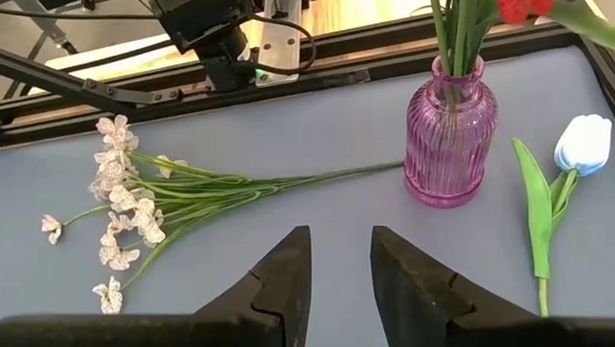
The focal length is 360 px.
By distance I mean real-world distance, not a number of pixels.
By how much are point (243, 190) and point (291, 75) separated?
151 millimetres

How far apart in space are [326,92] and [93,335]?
1.288ft

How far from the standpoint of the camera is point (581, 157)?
10.56 inches

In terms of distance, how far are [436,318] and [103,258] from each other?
1.173 feet

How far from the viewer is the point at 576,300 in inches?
9.64

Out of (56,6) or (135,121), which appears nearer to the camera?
(135,121)

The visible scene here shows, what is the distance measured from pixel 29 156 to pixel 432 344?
57.0cm

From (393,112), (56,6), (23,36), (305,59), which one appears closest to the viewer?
(393,112)

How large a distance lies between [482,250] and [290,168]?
189mm

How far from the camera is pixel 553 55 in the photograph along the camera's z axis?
14.17 inches

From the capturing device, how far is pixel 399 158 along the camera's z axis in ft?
1.120

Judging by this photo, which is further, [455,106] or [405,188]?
[405,188]

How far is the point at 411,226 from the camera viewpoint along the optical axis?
0.302 metres

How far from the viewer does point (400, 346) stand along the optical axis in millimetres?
78

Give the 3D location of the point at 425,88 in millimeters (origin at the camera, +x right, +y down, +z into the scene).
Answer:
(80, -57, 242)

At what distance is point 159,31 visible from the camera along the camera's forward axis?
563 millimetres

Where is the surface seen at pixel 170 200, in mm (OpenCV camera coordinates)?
(-133, 27, 348)

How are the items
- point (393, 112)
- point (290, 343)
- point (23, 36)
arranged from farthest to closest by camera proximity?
point (23, 36), point (393, 112), point (290, 343)

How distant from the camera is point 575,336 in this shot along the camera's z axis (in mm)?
33

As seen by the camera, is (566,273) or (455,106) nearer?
(455,106)

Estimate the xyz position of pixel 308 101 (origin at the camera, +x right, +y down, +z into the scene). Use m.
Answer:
(0.001, -0.081, 0.408)

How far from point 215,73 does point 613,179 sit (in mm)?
387

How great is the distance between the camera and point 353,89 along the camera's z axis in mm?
402
